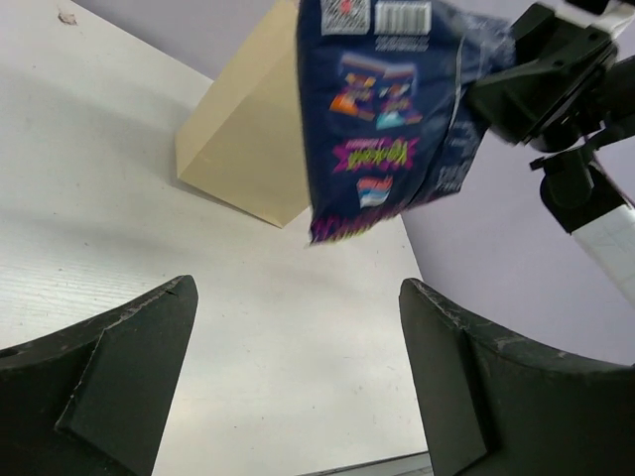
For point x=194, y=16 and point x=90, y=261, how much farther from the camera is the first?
241 mm
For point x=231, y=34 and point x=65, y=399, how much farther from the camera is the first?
646 mm
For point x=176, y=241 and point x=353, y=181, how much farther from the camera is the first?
235 mm
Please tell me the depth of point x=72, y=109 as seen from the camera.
519 mm
